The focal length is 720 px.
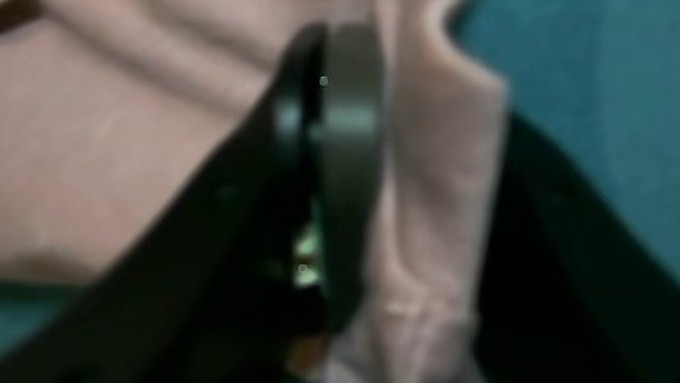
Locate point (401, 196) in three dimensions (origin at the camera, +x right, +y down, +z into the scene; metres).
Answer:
(0.008, 0.001, 0.094)

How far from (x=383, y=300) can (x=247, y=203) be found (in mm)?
24

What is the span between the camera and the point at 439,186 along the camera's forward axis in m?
0.09

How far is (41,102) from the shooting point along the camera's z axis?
14.4 cm

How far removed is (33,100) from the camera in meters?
0.15

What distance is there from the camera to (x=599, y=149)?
10.0 cm

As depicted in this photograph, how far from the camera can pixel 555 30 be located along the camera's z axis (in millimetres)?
101

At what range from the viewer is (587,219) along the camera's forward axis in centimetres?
7.6

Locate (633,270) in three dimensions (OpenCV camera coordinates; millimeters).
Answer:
(29, 8, 69)

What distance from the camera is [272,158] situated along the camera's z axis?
8.7 centimetres

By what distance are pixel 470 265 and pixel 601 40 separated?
38 millimetres

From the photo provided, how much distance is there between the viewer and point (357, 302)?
3.82 inches

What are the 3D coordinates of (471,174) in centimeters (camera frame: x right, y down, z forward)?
(1.6, -0.2, 8.8)

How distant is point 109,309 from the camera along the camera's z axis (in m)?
0.07

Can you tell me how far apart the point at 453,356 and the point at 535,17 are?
4.9cm
